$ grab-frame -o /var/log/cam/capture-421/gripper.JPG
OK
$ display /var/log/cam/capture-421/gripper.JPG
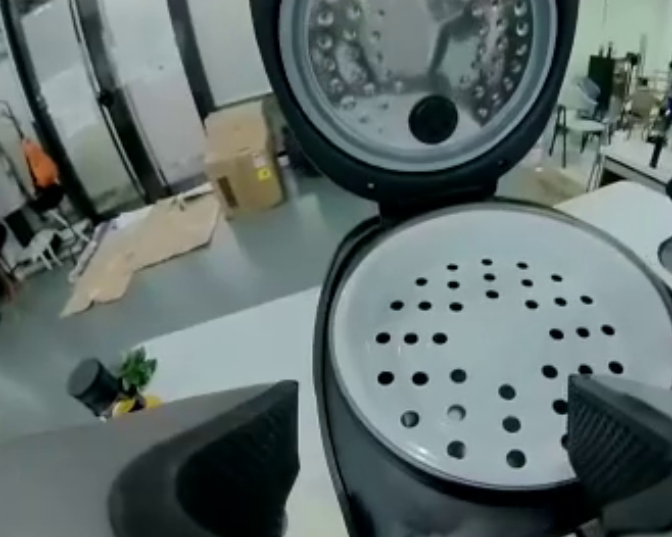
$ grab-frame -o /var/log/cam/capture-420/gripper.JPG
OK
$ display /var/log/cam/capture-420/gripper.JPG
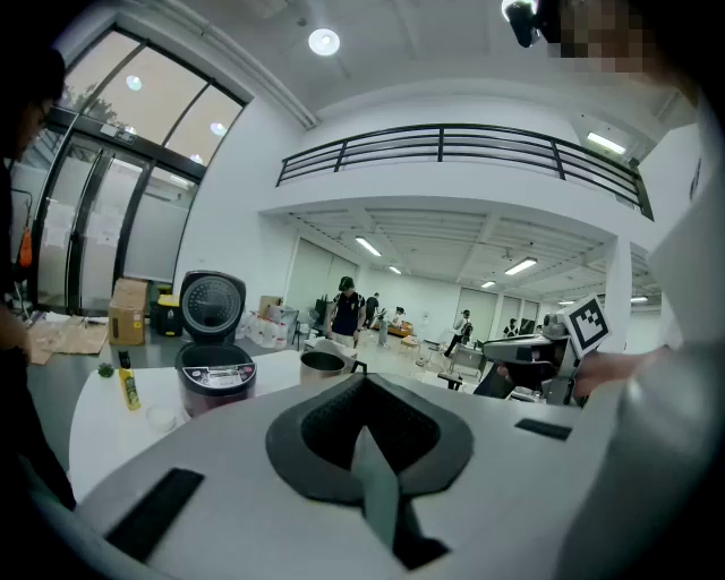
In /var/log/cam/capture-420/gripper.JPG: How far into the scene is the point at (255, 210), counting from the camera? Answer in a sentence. Its depth is about 284.2 centimetres.
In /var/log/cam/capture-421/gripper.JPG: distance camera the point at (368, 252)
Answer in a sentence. That's 25.3 centimetres.
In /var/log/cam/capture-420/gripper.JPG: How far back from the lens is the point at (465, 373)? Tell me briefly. Maybe 370.9 centimetres.
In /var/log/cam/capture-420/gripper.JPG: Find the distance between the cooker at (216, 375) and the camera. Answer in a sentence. It's roughly 34.3 centimetres from the lens.
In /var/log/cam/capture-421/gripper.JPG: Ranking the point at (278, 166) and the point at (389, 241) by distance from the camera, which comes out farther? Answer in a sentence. I'd go with the point at (278, 166).
